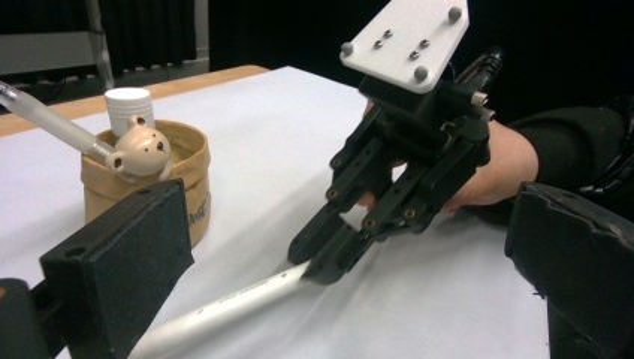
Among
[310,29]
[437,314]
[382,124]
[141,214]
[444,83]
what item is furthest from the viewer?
[310,29]

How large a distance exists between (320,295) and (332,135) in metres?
0.266

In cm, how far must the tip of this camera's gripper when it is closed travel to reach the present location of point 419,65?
7.8

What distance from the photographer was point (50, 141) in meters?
0.329

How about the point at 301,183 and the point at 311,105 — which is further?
the point at 311,105

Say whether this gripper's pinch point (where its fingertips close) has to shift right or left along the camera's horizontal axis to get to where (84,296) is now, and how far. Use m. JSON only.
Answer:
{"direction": "left", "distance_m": 0.050}

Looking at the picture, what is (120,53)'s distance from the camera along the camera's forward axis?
6.835 ft

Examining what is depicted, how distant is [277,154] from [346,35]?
3.381 feet

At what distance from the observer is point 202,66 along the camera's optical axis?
99.87 inches

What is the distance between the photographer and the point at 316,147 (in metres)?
0.412

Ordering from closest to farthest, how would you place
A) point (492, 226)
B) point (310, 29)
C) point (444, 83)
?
point (444, 83) → point (492, 226) → point (310, 29)

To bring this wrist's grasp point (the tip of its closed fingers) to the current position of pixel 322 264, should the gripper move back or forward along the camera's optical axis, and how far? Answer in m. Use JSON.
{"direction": "forward", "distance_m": 0.069}

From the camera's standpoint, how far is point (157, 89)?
53.7 cm

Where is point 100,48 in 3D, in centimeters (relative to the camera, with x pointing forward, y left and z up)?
(150.7, 101.0, 61.5)

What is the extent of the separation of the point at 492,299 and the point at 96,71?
7.909ft

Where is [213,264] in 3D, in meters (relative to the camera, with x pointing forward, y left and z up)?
(0.235, 0.075, -0.061)

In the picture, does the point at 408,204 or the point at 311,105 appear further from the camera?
the point at 311,105

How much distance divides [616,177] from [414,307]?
22.5cm

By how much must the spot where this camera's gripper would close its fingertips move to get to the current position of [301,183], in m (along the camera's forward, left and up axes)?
(0.227, 0.026, 0.004)

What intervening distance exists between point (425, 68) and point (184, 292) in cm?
19.5

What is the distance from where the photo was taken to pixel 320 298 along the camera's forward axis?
22.5 centimetres

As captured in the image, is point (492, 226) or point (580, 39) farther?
point (580, 39)

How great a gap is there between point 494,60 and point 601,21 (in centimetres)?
99.4

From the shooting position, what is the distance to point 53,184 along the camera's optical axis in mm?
276

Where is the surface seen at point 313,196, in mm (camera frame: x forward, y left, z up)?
(324, 4, -17)

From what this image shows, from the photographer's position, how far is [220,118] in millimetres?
437

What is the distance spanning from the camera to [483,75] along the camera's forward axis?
0.515 ft
